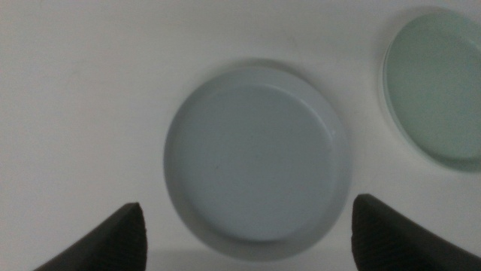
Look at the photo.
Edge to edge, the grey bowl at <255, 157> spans 18.5 centimetres.
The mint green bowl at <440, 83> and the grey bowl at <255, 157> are 23.3 centimetres apart.
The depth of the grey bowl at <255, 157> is 33.3 centimetres.
